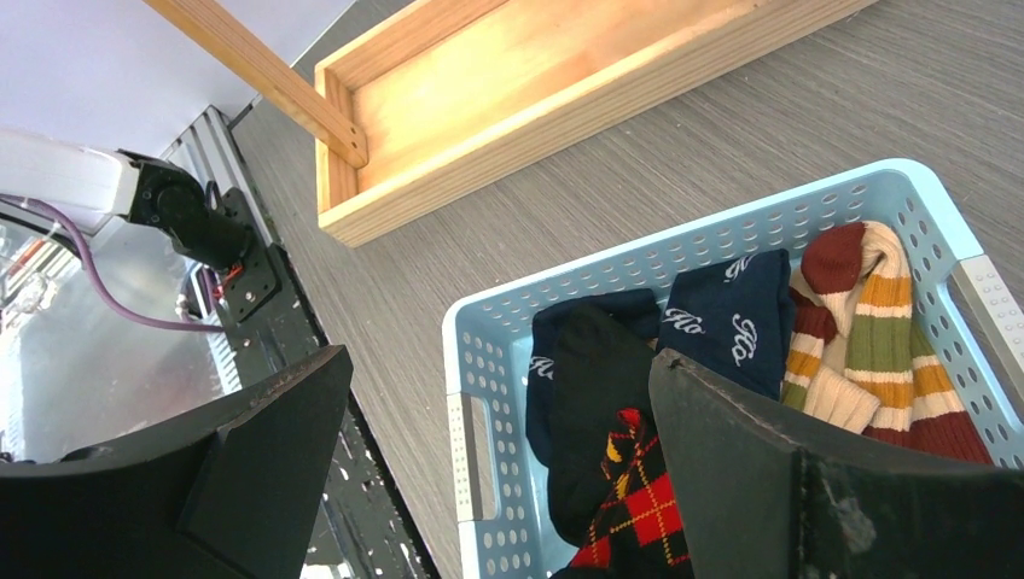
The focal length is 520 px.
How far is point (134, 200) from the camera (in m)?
0.500
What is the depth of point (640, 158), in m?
0.438
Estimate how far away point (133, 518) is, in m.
0.064
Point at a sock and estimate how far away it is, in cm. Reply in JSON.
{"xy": [603, 355], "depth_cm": 34.6}
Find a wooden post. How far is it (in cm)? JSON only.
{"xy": [204, 33], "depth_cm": 41.1}
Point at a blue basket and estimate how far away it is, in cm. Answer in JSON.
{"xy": [890, 192], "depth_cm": 28.5}
